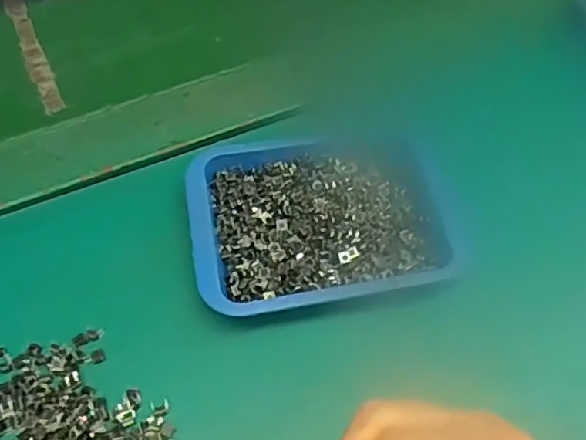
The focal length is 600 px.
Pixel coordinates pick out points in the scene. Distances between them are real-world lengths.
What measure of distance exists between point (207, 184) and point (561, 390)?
0.783ft

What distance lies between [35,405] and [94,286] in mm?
72

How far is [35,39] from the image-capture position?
0.472 metres

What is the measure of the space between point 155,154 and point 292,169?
0.304ft

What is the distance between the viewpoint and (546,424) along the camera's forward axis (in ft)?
1.065

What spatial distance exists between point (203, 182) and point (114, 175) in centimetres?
6.6

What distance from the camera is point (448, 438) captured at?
0.202 meters

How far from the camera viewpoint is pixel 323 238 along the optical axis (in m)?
0.353

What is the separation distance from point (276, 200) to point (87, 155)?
13.1 centimetres

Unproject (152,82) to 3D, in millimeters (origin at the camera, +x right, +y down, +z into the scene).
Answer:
(-105, -102, 455)

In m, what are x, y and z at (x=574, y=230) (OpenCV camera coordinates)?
(0.200, 0.007, 0.419)

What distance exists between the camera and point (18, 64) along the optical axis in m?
0.459

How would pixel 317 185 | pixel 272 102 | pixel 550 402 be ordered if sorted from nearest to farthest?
pixel 550 402 < pixel 317 185 < pixel 272 102

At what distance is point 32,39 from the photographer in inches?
18.57

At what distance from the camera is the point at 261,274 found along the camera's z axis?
348 millimetres

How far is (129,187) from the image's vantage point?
38.9 centimetres

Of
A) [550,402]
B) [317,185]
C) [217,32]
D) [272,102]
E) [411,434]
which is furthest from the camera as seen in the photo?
[217,32]

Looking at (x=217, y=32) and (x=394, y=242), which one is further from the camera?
(x=217, y=32)

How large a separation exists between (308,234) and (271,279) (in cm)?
3.4

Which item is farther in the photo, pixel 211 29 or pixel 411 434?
pixel 211 29

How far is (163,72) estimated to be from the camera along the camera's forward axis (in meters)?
0.462

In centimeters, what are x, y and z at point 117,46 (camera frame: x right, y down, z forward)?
(-13.6, -13.5, 47.4)
